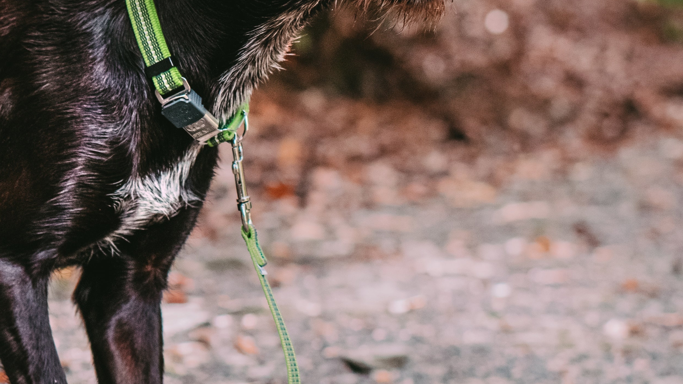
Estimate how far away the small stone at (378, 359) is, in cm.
500.4
